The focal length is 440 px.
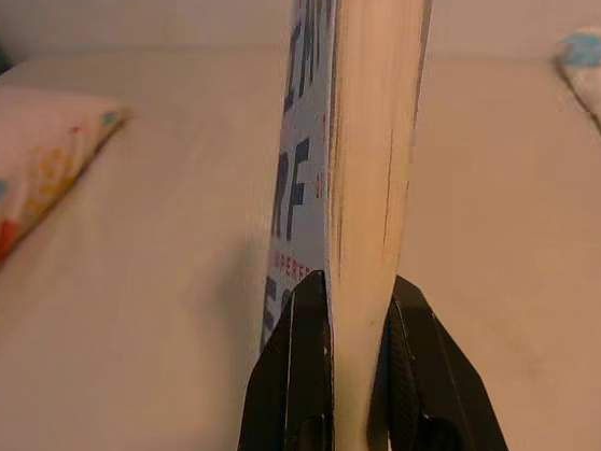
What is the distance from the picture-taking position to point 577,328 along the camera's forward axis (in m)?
0.445

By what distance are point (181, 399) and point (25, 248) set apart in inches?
12.93

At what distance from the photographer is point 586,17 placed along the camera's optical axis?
843 mm

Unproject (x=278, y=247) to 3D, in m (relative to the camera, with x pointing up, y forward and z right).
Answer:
(-0.009, 0.184, -0.009)

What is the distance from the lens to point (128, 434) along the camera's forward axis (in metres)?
0.400

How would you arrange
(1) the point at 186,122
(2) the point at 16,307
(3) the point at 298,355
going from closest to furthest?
(3) the point at 298,355 < (2) the point at 16,307 < (1) the point at 186,122

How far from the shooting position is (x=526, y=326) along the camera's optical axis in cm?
44.5

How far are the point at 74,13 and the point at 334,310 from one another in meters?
1.080

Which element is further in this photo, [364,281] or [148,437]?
[148,437]

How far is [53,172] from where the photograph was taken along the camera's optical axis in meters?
0.634

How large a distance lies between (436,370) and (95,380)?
44.5cm

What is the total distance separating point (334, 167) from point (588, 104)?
0.877 m

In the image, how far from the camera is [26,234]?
1.993 feet

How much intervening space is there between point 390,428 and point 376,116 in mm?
55

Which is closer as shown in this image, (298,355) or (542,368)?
(298,355)

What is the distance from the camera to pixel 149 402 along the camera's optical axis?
418 millimetres

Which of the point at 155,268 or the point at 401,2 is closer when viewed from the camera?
the point at 401,2

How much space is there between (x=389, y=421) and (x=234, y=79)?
839 millimetres

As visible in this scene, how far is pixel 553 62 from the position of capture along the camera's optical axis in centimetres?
89.4

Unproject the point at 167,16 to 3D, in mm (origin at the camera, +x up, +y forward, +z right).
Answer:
(428, 921, -272)

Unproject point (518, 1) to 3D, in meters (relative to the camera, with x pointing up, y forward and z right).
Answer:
(0.428, 0.834, 0.416)

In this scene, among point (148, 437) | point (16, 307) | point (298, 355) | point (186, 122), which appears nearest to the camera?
point (298, 355)

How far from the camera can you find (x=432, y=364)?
70 millimetres
